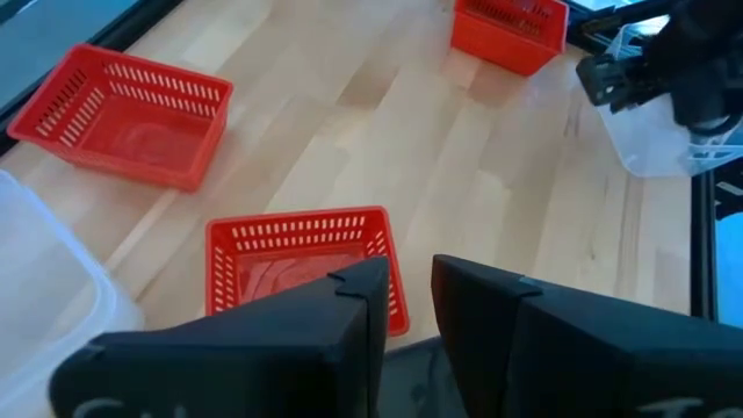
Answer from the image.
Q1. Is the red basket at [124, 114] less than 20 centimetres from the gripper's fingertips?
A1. no

